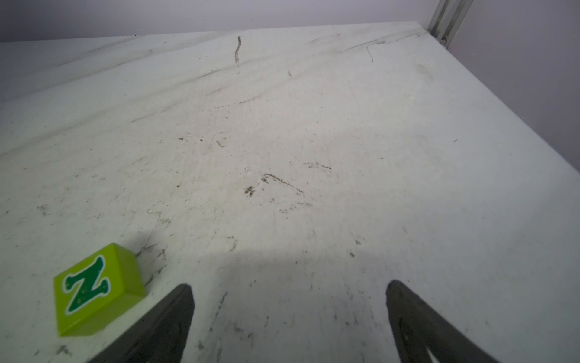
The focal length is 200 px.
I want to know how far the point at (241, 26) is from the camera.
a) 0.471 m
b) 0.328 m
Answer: b
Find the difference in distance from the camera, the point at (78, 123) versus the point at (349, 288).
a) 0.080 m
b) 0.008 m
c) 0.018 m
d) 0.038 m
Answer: a
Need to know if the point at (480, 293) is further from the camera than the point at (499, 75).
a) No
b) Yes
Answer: a
